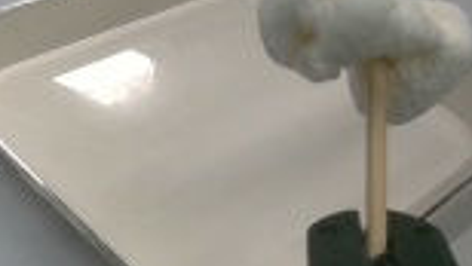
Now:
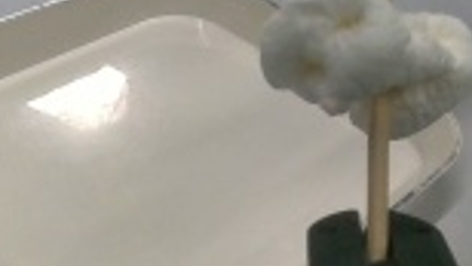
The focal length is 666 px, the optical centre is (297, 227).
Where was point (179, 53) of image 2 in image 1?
[243, 28]
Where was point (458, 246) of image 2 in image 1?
out of view
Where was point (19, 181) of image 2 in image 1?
[96, 140]
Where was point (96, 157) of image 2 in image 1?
[168, 121]
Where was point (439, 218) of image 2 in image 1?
out of view
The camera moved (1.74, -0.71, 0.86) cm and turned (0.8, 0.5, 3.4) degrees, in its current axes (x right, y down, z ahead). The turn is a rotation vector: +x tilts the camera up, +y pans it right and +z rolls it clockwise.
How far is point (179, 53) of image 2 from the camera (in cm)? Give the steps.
Match in image 1: (243, 28)
Lens distortion: small
Without the rotation = (243, 28) rotated by (-0.8, -0.5, -3.4) degrees = (226, 42)
Disparity in x = 226 − 179 = 47 px
Pixels from centre = 226 − 297 = -71 px
Depth = (focal length × move right − pixels from centre × move ahead) ÷ disparity = (666 × 1.74 − (-71) × 0.86) ÷ 47 = (1158.84 − (-61.06)) ÷ 47 = 1219.9 ÷ 47 = 26.0 cm
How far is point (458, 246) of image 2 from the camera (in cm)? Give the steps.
Match in image 1: out of view, so can't triangulate
Depth by eye ≈ 20.7 cm
